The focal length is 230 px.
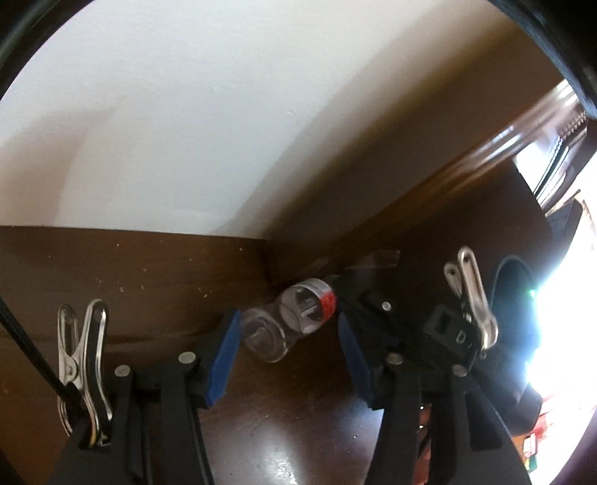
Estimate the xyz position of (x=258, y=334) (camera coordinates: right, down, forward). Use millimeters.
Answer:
(-19, 47, 127)

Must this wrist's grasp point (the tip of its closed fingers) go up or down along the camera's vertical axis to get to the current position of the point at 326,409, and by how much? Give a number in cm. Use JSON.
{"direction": "down", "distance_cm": 7.8}

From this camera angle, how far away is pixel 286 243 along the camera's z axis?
0.152 m

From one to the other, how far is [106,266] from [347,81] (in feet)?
0.511

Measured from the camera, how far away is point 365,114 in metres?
0.099

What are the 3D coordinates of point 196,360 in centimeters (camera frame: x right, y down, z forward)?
(-3.4, 3.9, 7.1)

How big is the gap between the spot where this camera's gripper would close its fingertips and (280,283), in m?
0.028

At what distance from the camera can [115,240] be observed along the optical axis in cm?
10.6

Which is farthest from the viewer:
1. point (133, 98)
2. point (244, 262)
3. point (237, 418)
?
point (244, 262)

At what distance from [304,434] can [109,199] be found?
0.187m

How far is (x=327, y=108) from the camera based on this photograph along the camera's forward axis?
0.093m

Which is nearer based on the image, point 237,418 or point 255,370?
point 237,418

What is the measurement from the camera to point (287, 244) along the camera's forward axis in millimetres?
151

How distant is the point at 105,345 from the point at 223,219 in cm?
10.6

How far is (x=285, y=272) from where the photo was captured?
0.147 metres

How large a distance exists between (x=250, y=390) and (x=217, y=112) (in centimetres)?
14.5

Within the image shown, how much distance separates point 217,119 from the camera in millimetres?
85

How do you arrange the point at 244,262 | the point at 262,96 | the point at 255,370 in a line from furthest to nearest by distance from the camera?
the point at 244,262 > the point at 255,370 > the point at 262,96

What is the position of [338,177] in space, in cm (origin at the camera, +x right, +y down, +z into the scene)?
(2.8, -4.4, 12.5)

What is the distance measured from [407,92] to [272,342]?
0.159 m

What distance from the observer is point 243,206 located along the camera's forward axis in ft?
0.459

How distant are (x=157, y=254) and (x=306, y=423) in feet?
0.477

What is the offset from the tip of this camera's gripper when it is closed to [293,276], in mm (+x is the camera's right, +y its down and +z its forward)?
(3, -20, 13)

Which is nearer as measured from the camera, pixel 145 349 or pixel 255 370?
pixel 145 349

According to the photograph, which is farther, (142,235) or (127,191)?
(142,235)

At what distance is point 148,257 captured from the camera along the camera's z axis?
116 mm

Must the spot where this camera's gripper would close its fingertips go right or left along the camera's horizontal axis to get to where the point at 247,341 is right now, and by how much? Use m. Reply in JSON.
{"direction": "left", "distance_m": 0.026}
